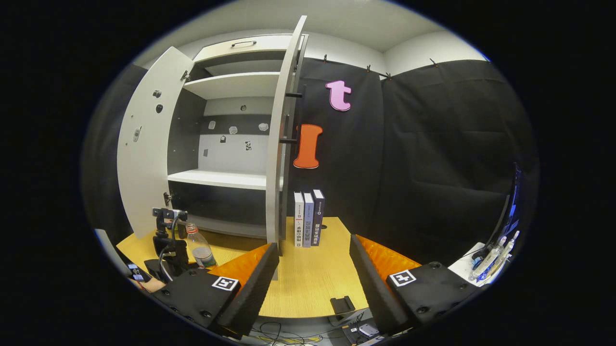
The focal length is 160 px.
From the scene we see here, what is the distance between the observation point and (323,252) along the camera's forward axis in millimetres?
630

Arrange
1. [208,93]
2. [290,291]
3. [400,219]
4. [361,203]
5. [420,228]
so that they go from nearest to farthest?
[290,291] < [208,93] < [420,228] < [400,219] < [361,203]

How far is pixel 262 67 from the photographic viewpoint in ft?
1.80

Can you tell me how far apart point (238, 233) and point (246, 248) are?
0.13 meters

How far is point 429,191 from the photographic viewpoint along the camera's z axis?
707 millimetres

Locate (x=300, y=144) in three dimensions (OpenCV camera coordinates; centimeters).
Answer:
(-5.1, -21.8, 90.1)

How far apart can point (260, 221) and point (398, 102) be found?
123.9 cm

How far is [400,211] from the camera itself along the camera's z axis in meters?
0.88

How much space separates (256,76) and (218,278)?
0.63 meters

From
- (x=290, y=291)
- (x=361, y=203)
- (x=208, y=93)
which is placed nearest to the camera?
(x=290, y=291)

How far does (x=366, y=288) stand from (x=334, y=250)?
657 millimetres

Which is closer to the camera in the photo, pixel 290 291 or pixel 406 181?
pixel 290 291

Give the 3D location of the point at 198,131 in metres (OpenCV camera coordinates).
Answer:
(-0.583, -0.275, 0.632)

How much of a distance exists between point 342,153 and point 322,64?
0.79 metres

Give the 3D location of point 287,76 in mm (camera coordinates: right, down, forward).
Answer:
(-35, -190, 203)

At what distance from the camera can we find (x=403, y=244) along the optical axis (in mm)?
813

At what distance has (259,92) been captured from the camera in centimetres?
60.5

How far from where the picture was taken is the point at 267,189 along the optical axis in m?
0.23

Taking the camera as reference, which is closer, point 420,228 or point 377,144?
point 420,228

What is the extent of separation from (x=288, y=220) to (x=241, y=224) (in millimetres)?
392

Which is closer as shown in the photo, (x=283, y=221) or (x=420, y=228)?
(x=283, y=221)

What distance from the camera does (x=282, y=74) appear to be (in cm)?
20.1

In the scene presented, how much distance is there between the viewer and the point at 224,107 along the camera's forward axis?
0.65 m
